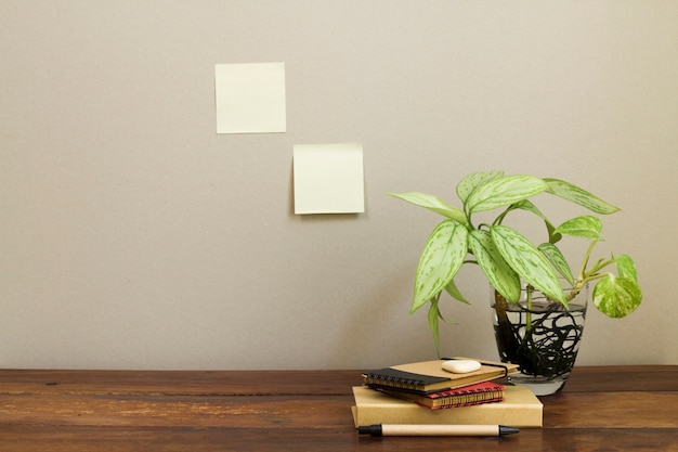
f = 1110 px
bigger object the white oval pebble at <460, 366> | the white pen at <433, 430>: the white pen
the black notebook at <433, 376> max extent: 14 centimeters
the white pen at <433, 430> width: 1 centimeter
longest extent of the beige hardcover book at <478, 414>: 17 centimeters
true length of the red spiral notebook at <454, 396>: 11 centimeters
